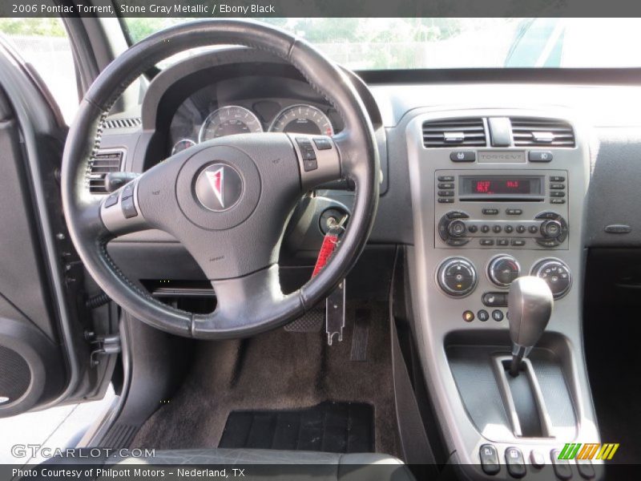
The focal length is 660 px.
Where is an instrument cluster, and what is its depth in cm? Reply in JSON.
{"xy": [246, 121], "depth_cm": 104.8}
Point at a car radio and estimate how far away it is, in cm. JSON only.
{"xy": [501, 209], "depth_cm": 96.6}
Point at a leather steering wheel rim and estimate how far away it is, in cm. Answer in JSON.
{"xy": [251, 287], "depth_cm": 82.5}
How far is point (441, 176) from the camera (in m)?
0.97
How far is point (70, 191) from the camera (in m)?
0.82
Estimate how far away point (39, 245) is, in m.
1.07
